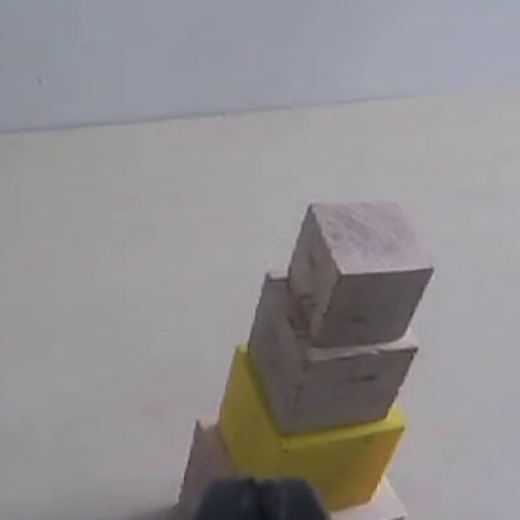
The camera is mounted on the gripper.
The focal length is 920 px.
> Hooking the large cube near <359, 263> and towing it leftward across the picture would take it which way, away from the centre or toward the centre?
toward the centre
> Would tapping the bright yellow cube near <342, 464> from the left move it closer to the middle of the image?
no
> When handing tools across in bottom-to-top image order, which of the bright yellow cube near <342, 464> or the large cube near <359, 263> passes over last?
the large cube
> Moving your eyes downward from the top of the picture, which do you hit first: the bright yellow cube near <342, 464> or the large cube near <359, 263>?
the large cube
